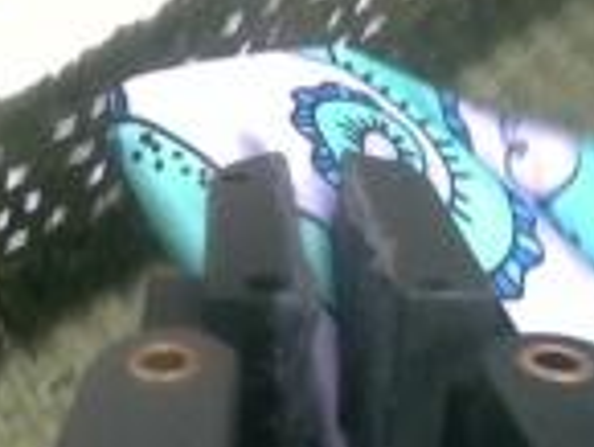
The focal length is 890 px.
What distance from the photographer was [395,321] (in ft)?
0.283

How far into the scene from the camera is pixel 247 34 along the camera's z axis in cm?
20.4

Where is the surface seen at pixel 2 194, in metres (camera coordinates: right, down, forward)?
(-0.065, -0.006, 0.193)

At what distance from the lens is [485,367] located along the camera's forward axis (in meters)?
0.079

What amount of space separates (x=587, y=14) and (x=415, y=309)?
0.179 m

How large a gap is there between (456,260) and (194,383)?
31 millimetres

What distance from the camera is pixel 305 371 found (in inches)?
3.44

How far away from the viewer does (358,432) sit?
9.5 cm

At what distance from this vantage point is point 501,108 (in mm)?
230

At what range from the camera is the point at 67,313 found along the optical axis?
8.46 inches

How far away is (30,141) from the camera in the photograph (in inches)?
7.20

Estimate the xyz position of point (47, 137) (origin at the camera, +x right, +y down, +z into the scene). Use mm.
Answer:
(-52, -18, 186)

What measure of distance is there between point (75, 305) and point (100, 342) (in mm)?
12

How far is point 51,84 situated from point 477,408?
12.0cm

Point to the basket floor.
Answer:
(92,399)
